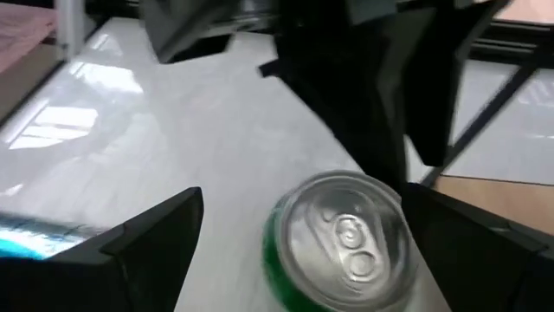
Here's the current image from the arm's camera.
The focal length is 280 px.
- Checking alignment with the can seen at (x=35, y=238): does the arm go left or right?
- Left, as far as I can tell.
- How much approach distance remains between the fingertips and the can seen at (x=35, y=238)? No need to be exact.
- About 5 cm along the axis.
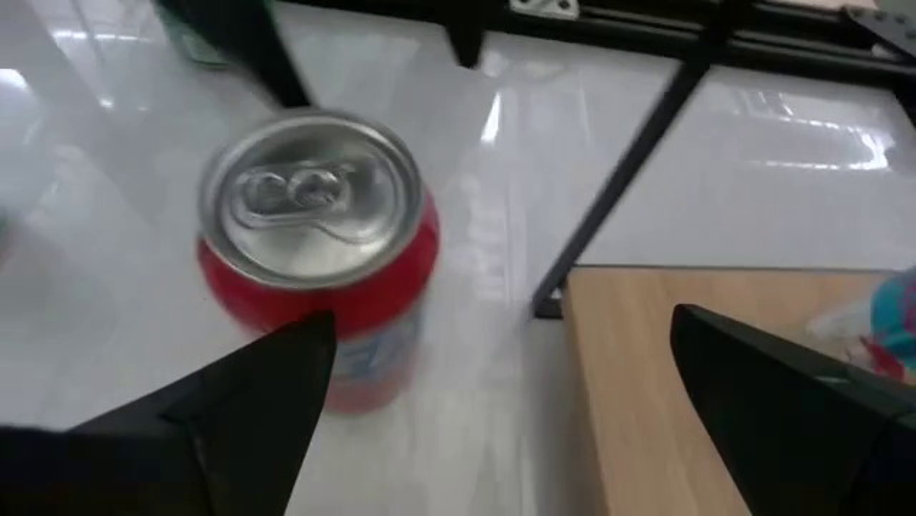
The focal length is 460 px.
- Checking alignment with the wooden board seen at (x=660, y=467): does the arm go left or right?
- Right, as far as I can tell.
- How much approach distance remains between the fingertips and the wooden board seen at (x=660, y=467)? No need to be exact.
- About 3 cm along the axis.
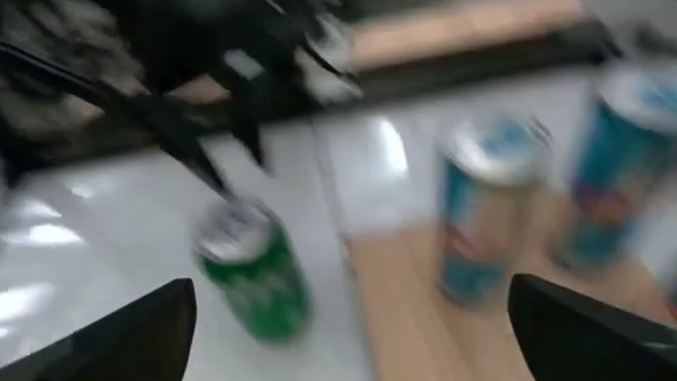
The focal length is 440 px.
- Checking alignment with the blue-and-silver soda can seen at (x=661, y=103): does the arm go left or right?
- Right, as far as I can tell.
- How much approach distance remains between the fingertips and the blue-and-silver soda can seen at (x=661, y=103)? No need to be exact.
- About 12 cm along the axis.
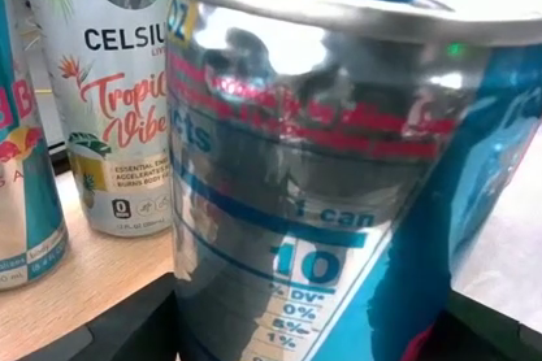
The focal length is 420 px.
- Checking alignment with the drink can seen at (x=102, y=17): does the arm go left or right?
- Left, as far as I can tell.
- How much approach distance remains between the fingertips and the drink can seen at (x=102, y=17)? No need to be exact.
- About 6 cm along the axis.
